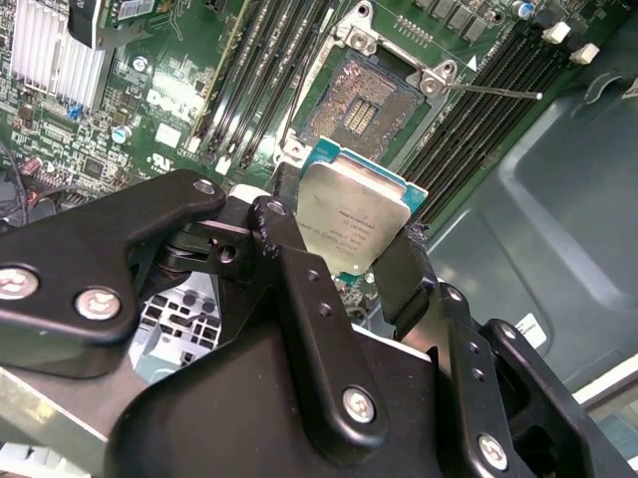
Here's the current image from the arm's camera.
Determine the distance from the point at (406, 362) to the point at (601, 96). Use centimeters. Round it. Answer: 20cm
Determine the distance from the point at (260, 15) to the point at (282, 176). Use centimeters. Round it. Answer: 12cm
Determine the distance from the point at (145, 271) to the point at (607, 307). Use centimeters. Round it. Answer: 16cm
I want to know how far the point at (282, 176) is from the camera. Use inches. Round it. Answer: 5in
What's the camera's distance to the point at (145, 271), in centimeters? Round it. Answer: 9cm
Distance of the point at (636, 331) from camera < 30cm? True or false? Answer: true
